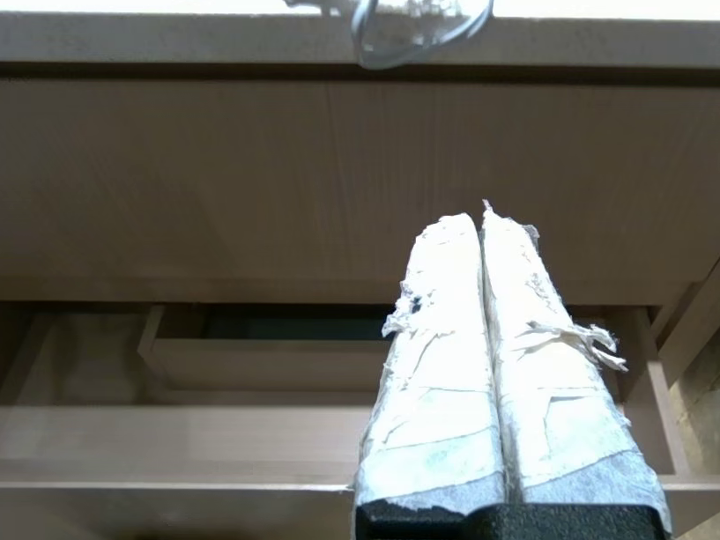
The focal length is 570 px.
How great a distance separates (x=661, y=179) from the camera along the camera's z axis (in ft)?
1.657

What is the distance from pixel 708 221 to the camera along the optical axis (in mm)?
546

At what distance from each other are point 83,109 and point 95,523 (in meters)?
0.466

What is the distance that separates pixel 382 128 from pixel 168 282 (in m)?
0.357

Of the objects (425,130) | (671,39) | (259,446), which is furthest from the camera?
(259,446)

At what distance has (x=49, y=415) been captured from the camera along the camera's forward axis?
2.834 ft

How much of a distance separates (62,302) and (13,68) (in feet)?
1.830

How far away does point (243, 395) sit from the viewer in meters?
0.857

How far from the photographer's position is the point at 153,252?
2.156 ft

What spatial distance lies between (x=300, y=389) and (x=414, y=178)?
1.401ft

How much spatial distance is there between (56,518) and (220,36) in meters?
0.569

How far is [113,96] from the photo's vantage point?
1.611 ft

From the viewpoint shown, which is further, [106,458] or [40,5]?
[106,458]

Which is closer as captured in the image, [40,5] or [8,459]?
[40,5]

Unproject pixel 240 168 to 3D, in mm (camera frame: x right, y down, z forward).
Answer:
(-109, -94, 545)

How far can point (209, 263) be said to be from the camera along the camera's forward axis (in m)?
0.668

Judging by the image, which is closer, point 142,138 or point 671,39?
point 671,39

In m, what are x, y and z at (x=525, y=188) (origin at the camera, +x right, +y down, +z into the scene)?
(0.161, -0.079, 0.530)

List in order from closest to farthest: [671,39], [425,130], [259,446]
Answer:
[671,39], [425,130], [259,446]

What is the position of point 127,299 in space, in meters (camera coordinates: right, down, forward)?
(-0.290, 0.037, 0.756)

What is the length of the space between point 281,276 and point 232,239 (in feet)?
0.258

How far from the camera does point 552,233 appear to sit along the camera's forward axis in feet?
1.900

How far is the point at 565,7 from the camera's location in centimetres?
38.0
